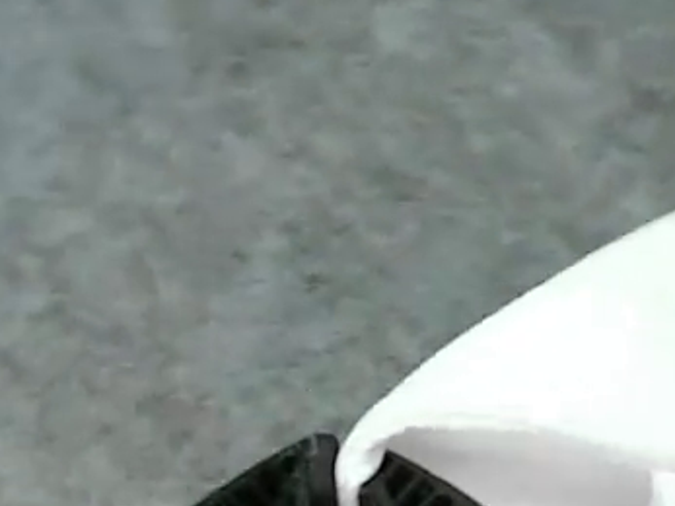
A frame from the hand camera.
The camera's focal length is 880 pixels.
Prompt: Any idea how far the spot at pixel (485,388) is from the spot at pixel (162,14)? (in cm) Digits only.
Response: 8.7

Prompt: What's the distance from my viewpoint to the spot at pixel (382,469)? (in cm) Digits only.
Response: 12.5

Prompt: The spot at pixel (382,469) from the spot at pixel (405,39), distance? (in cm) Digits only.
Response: 7.6

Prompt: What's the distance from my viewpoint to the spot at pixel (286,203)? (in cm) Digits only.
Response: 16.1

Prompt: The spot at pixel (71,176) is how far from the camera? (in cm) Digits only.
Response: 16.5

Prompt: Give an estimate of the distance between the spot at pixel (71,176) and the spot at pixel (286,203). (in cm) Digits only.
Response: 3.9

